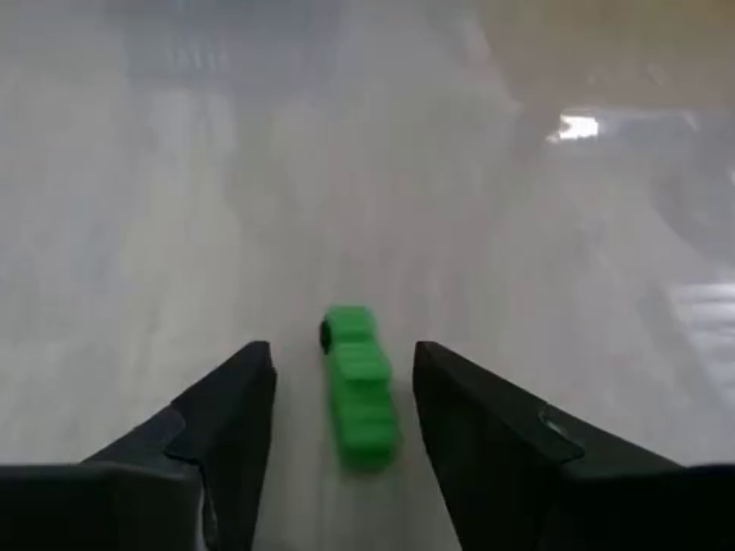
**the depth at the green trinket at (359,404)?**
4.0 inches

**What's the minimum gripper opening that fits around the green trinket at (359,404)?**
0.5 inches

